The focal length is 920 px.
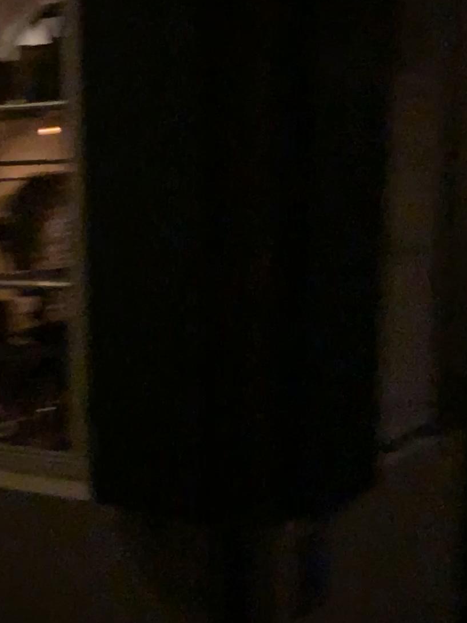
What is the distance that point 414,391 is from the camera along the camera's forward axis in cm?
307

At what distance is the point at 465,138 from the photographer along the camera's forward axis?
3633 millimetres

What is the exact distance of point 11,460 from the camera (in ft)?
8.41

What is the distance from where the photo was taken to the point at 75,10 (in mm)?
2184

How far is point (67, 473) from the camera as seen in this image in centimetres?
246

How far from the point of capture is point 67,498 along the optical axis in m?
2.38

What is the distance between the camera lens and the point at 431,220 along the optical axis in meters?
3.17

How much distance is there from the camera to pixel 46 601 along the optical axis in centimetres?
245
